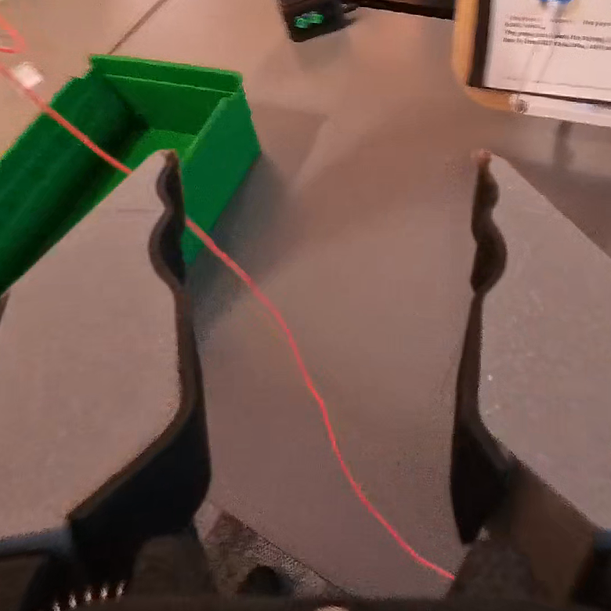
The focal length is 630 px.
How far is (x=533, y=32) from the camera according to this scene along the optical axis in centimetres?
52.6

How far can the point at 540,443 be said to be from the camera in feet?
0.24

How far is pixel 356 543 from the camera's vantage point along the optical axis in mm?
473

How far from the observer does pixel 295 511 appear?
49.5cm

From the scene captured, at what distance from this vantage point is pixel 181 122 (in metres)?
0.72
